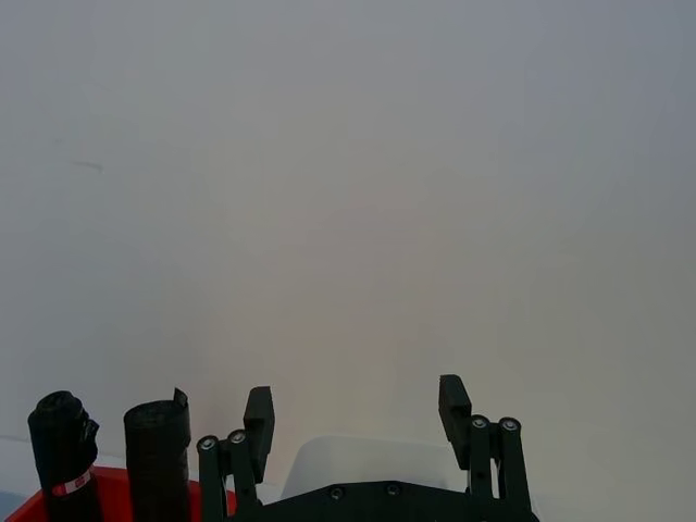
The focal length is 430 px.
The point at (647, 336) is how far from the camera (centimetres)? 37.5
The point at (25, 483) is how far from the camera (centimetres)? 47.9
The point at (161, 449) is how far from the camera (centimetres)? 33.1
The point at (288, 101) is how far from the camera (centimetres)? 38.6
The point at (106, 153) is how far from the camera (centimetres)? 43.3
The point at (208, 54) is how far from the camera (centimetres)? 39.0
